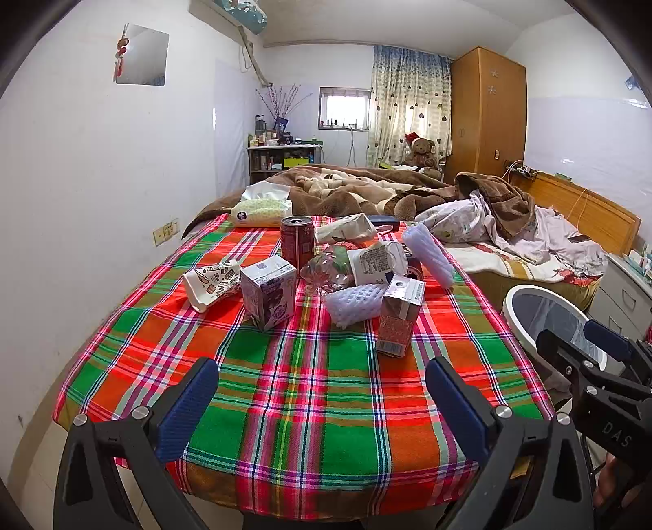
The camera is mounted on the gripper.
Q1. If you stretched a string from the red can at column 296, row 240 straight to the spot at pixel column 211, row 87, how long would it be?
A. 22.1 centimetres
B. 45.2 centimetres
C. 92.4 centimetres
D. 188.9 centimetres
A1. D

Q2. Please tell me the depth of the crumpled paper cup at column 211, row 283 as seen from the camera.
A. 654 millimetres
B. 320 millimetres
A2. B

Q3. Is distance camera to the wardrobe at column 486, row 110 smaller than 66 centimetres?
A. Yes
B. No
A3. B

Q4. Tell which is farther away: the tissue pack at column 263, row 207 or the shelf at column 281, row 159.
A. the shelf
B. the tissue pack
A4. A

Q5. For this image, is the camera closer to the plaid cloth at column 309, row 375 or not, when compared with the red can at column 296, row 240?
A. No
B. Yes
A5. B

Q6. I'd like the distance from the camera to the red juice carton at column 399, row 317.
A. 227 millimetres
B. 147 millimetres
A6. A

